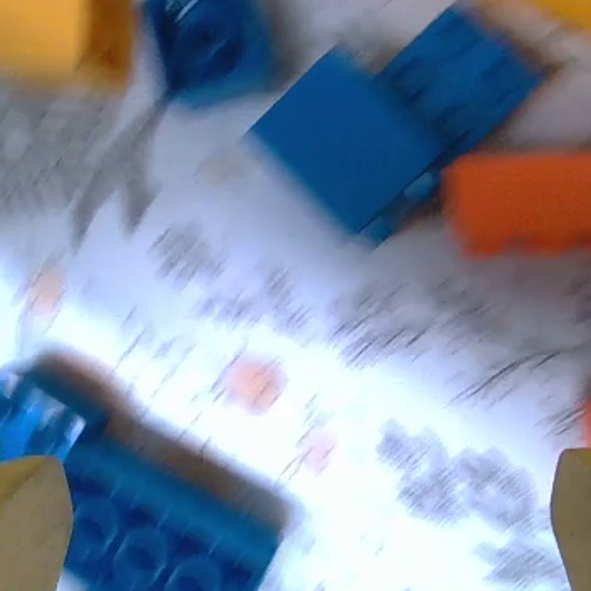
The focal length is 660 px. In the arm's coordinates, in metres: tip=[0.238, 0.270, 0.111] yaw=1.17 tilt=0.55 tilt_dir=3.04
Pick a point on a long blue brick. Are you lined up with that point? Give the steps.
Long blue brick: pixel (138, 528)
Where the gripper would land: (368, 385)
Offset right in the image ~ -0.063 m
Offset up in the image ~ -0.036 m
Image right, in the arm's axes = (cos(yaw), sin(yaw)) = (cos(1.17), sin(1.17)) = (0.390, 0.921)
Image up, in the arm's axes = (-sin(yaw), cos(yaw)) = (-0.921, 0.390)
Move = offset right * image right + offset up * image up = -0.063 * (0.390, 0.921) + (-0.036) * (-0.921, 0.390) = (0.009, -0.072) m
Target = tip + move = (0.238, 0.270) + (0.009, -0.072) = (0.247, 0.198) m
Distance to move = sqrt(0.009**2 + (-0.072)**2) = 0.073 m
Lined up (within 0.02 m)? 0.073 >= 0.02, so no
